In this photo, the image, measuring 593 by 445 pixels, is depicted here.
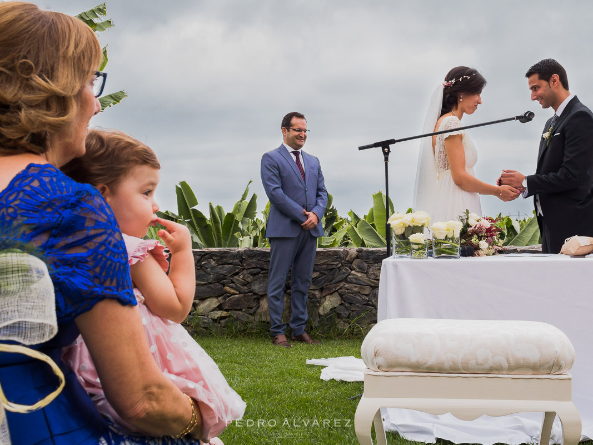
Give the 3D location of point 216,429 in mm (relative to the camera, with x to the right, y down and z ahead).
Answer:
(-180, 465, 1218)

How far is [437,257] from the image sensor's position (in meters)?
3.21

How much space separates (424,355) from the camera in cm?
213

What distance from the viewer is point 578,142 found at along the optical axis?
4.06m

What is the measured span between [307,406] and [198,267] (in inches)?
146

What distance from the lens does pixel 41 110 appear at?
97cm

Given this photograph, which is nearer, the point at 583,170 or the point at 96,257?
the point at 96,257

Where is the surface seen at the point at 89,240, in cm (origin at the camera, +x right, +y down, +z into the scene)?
(-35, 3, 90)

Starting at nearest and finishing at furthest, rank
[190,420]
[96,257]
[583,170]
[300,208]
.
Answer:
[96,257] < [190,420] < [583,170] < [300,208]

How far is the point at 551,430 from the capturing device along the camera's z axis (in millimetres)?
2534

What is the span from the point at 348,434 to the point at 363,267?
3.92 metres

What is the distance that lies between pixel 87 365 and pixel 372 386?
4.31 feet

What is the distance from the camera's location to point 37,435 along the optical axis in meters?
0.90

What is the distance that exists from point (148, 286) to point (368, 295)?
5.88 m

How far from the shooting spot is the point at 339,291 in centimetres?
697

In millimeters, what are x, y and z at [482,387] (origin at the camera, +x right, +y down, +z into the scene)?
(730, 648, 2140)

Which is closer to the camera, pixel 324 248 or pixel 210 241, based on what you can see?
pixel 324 248

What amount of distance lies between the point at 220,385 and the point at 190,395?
105mm

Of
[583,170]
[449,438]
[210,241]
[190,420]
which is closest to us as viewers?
[190,420]

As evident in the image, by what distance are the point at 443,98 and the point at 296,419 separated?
264 centimetres

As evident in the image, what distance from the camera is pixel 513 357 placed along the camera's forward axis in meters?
2.11

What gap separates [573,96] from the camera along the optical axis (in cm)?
442

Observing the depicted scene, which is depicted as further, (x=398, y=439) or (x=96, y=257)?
(x=398, y=439)
